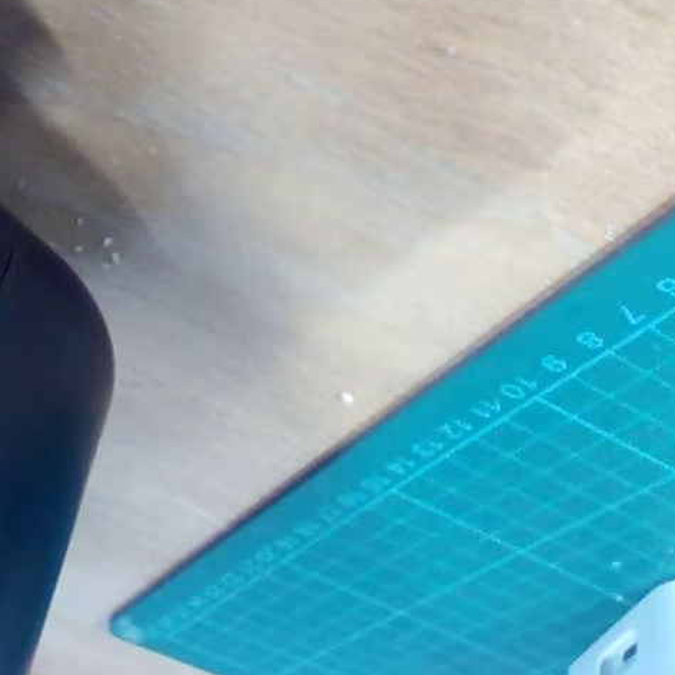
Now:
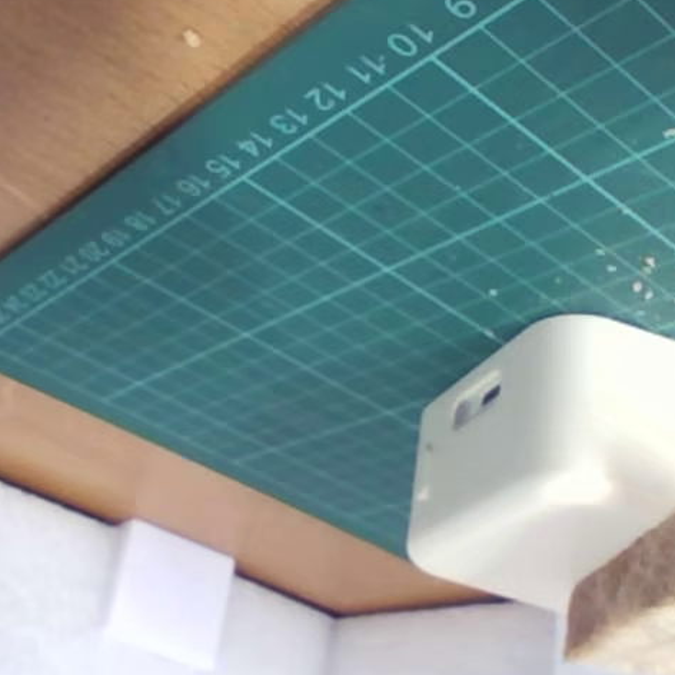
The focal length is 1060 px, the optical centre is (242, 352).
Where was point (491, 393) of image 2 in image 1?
[629, 651]
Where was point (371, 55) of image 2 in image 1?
[488, 399]
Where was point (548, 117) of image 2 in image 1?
[638, 432]
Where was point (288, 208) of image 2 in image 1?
[431, 510]
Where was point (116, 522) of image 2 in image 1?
out of view
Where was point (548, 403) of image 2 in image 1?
out of view
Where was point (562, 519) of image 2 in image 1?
out of view
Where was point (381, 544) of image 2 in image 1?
out of view
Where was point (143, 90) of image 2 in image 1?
[308, 433]
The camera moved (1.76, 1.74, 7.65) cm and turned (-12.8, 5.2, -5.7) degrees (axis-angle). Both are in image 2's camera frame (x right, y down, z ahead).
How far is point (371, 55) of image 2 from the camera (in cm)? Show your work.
In image 1: (488, 399)
Lens distortion: small
Without the rotation = (488, 399) rotated by (12.8, -5.2, 5.7) degrees = (397, 181)
Shift in y = 181 - 55 = 126 px
Pixels from centre = 181 - 352 = -171 px
Depth = (focal length * move down - pixels from centre * move ahead) / shift = (1060 * 1.74 - (-171) * 7.65) / 126 = (1844.4 - (-1308.15)) / 126 = 3152.55 / 126 = 25.0 cm
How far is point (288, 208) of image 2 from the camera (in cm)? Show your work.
In image 1: (431, 510)
Lens distortion: small
Without the rotation = (431, 510) rotated by (12.8, -5.2, 5.7) degrees = (327, 285)
Shift in y = 285 - 208 = 77 px
Pixels from centre = 285 - 352 = -67 px
Depth = (focal length * move down - pixels from centre * move ahead) / shift = (1060 * 1.74 - (-67) * 7.65) / 77 = (1844.4 - (-512.55)) / 77 = 2356.95 / 77 = 30.6 cm
